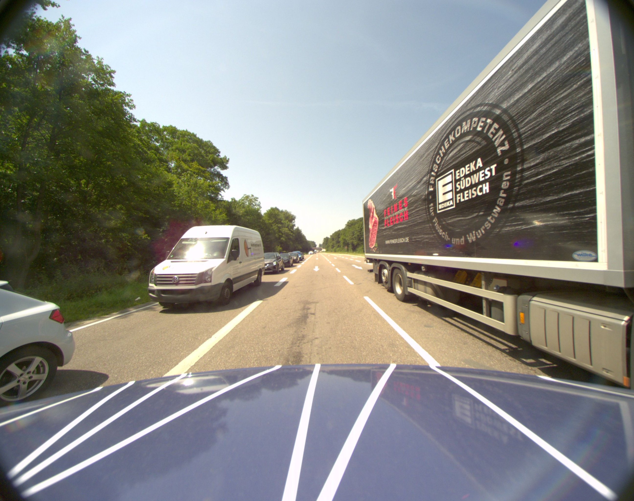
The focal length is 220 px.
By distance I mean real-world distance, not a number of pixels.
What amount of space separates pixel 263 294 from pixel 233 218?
111ft

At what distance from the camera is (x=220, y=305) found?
6310 millimetres

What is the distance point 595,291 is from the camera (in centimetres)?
182

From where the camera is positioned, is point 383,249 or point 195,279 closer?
point 195,279

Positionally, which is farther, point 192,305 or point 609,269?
point 192,305

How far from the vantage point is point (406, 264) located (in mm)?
5562

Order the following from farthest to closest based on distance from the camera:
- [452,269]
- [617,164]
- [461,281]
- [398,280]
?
[398,280] > [461,281] > [452,269] > [617,164]

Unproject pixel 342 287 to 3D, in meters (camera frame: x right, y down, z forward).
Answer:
(1.06, 1.54, 9.88)

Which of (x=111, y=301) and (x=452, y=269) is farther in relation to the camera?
(x=111, y=301)

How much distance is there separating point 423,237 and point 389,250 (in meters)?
2.25

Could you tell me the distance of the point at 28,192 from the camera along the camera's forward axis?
1166cm

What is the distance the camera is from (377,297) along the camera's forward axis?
7642mm

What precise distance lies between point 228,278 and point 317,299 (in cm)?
296

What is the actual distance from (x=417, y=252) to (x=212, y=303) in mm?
5377

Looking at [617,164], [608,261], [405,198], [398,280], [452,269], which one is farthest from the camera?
[398,280]

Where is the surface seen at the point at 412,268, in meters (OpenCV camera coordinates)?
(2.17, 0.36, 5.14)

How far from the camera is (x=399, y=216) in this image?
586 centimetres

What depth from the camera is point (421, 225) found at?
4.53 meters

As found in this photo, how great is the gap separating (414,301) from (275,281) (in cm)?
866

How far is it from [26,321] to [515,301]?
6.20m

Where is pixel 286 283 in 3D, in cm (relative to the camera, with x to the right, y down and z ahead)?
(-163, 159, 1152)

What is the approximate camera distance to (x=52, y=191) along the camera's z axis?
1189 cm

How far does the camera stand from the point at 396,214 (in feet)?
20.0
